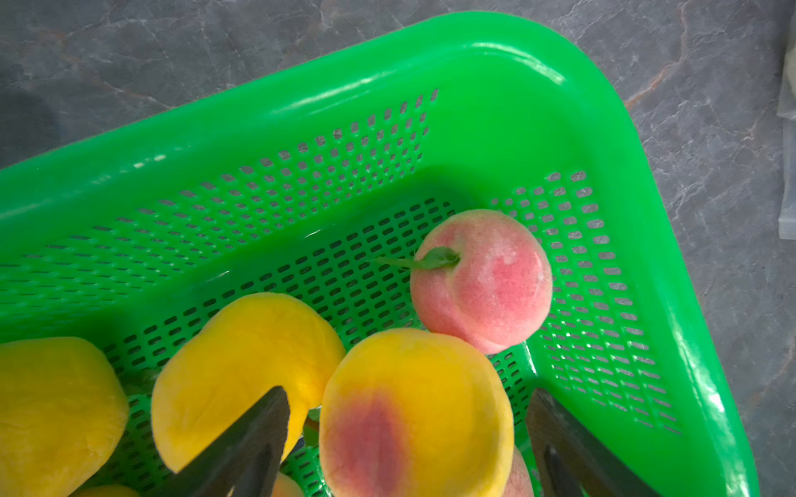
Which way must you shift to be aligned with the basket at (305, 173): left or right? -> left
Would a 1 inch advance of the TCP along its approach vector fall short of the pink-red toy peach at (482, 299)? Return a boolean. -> true
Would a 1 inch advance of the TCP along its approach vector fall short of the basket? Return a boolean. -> true
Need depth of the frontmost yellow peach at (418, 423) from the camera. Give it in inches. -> 3
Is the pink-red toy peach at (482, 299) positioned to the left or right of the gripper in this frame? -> right
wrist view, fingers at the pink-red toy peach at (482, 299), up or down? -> up
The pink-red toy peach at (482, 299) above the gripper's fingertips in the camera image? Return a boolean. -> true
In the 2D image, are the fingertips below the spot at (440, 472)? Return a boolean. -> false
